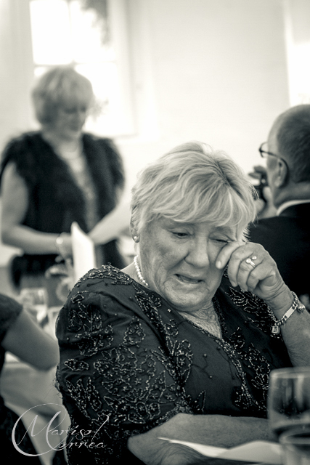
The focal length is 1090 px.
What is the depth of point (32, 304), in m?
2.441
